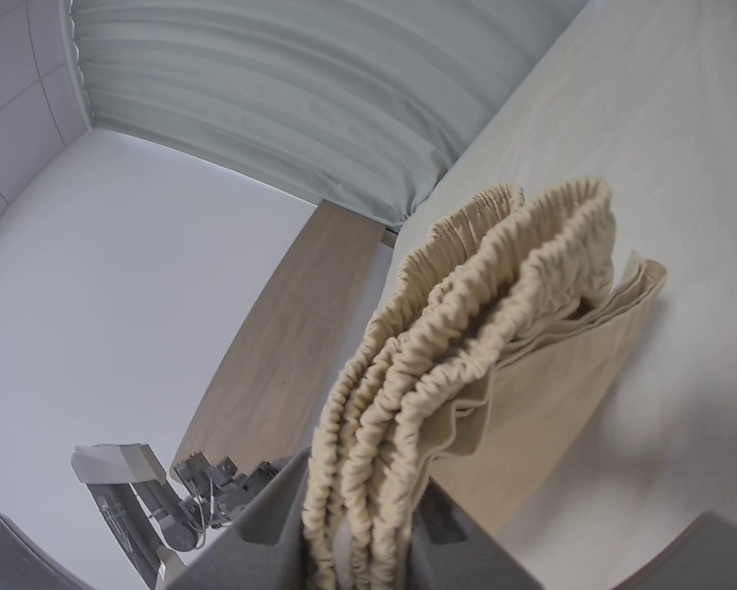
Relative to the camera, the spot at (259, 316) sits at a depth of 101.0 centimeters.
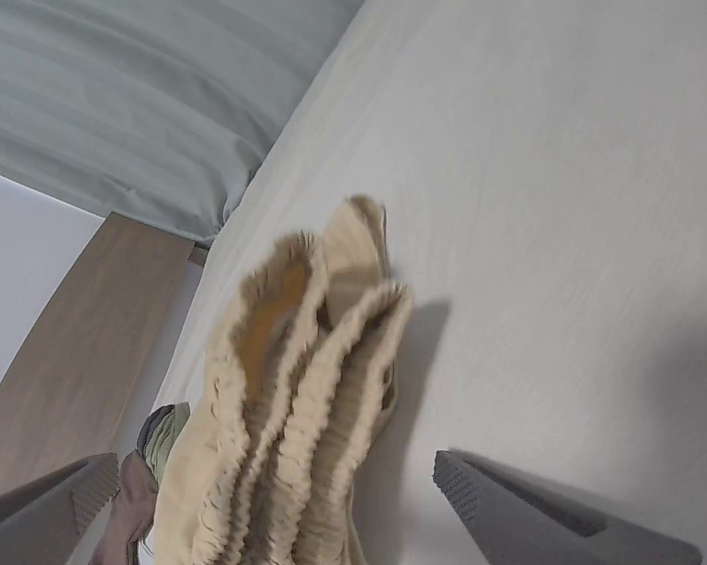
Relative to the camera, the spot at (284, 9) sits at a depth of 77.1 centimeters.
